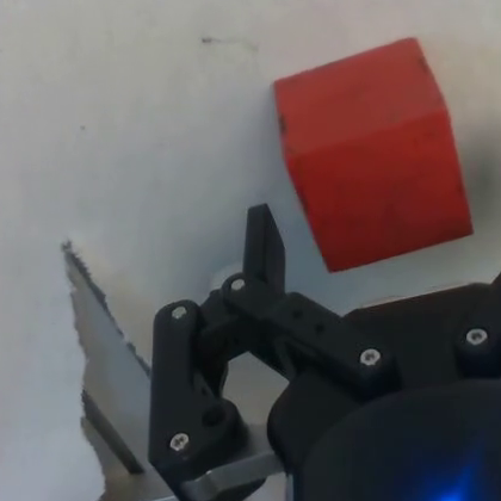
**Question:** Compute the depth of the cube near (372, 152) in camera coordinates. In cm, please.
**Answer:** 20.8 cm.

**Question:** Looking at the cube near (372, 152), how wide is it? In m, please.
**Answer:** 0.048 m.

